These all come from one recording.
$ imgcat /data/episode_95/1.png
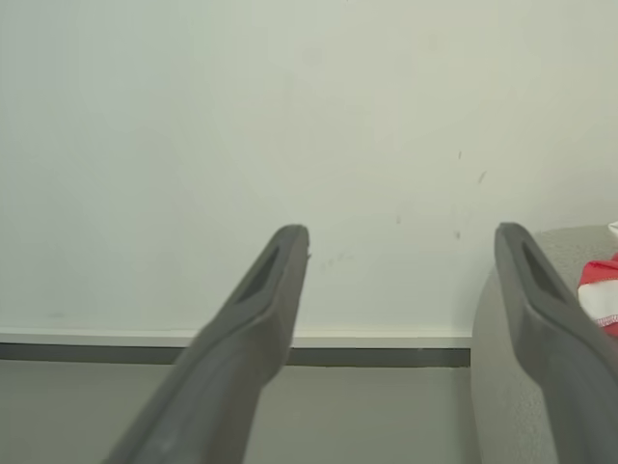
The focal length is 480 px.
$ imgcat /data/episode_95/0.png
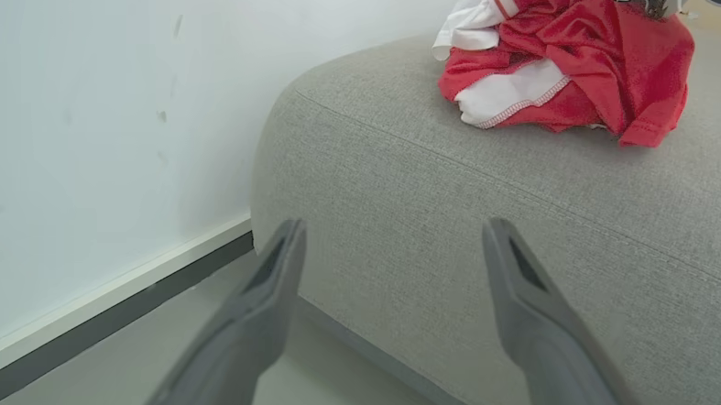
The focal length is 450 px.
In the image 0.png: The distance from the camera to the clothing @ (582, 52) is 33.4 centimeters.
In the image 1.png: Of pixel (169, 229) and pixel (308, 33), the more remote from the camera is pixel (169, 229).
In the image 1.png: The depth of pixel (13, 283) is 90.4 centimeters.
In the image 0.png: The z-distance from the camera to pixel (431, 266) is 37.6 centimeters.
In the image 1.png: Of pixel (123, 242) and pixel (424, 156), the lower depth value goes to pixel (424, 156).
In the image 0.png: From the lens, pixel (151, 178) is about 53.0 centimeters away.
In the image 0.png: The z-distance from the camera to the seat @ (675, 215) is 30.7 centimeters.
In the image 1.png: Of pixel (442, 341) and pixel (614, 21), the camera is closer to pixel (614, 21).
